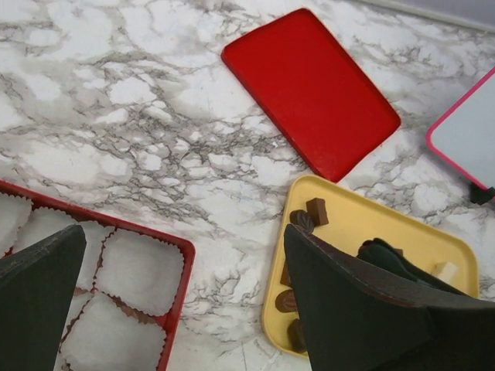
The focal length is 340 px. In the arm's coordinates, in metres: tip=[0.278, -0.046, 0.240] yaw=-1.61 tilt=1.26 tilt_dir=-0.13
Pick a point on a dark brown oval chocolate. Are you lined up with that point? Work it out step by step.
Dark brown oval chocolate: at (299, 216)
Where the gripper would land if lowered vertically: (133, 281)
Offset right in the picture ≈ 0.197 m
Offset up in the picture ≈ 0.084 m
Picture right, in the arm's axes = (cos(yaw), sin(yaw)) = (cos(-1.61), sin(-1.61)) = (-0.039, -0.999)
Picture up, in the arm's axes = (-sin(yaw), cos(yaw)) = (0.999, -0.039)
Move = offset right · picture right + offset up · picture up = 0.197 · (-0.039, -0.999) + 0.084 · (0.999, -0.039) = (0.076, -0.200) m
Goal = tip + move = (0.278, -0.046) + (0.076, -0.200) = (0.354, -0.246) m
Distance to move = √(0.076² + (-0.200)²) = 0.214 m
Lined up (within 0.02 m)? 0.214 ≥ 0.02, so no
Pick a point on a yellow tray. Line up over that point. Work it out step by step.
Yellow tray: at (363, 220)
Where the gripper would land if lowered vertically: (133, 281)
Offset right in the picture ≈ 0.306 m
Offset up in the picture ≈ 0.090 m
Picture right, in the arm's axes = (cos(yaw), sin(yaw)) = (cos(-1.61), sin(-1.61)) = (-0.039, -0.999)
Picture up, in the arm's axes = (-sin(yaw), cos(yaw)) = (0.999, -0.039)
Move = offset right · picture right + offset up · picture up = 0.306 · (-0.039, -0.999) + 0.090 · (0.999, -0.039) = (0.078, -0.309) m
Goal = tip + move = (0.278, -0.046) + (0.078, -0.309) = (0.356, -0.355) m
Distance to move = √(0.078² + (-0.309)²) = 0.319 m
Lined up before moving (within 0.02 m)? 0.319 ≥ 0.02, so no
